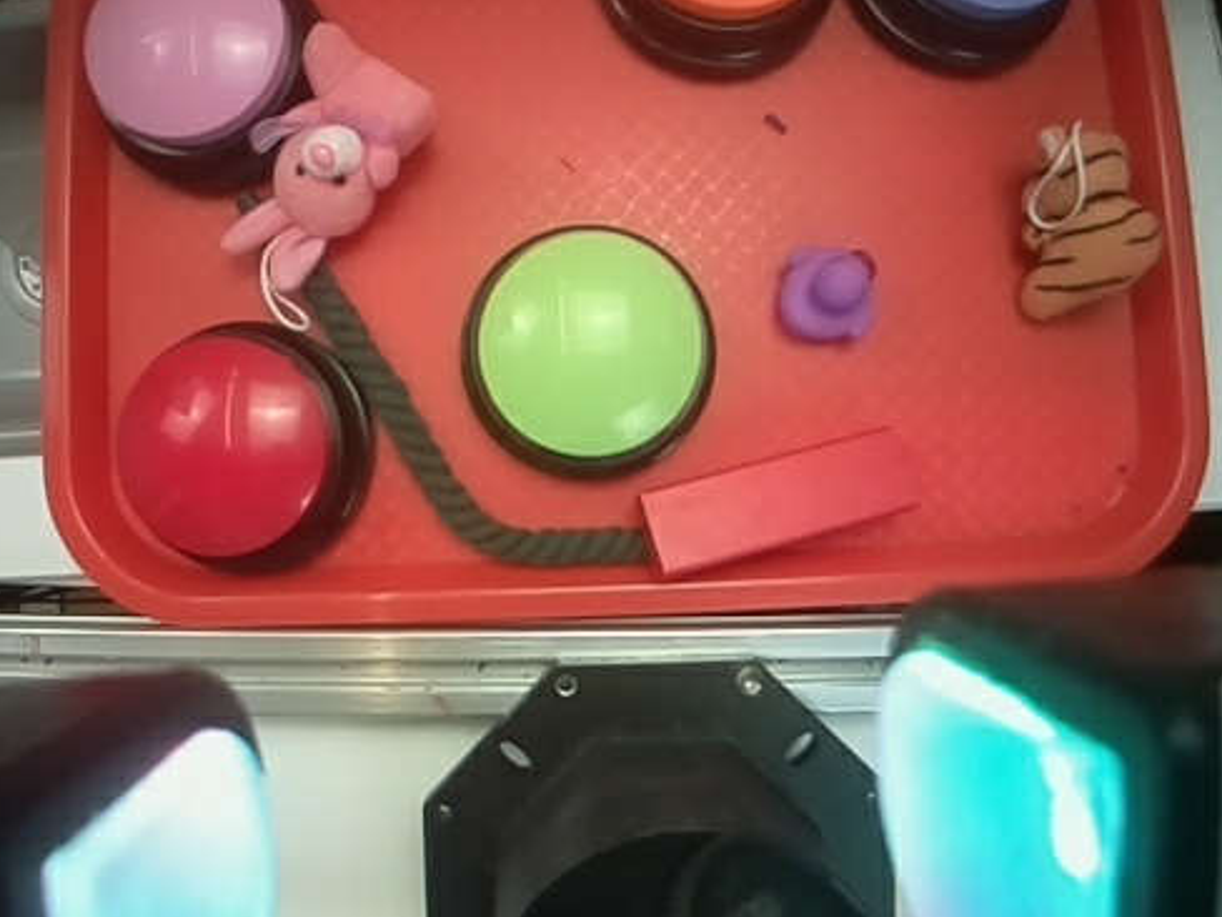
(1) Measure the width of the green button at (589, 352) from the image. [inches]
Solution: 3.2 inches.
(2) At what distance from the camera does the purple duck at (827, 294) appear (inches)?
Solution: 10.7 inches.
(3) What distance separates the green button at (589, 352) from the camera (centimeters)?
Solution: 26.2 centimeters.
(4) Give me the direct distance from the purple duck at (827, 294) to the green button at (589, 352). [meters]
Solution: 0.081 meters.
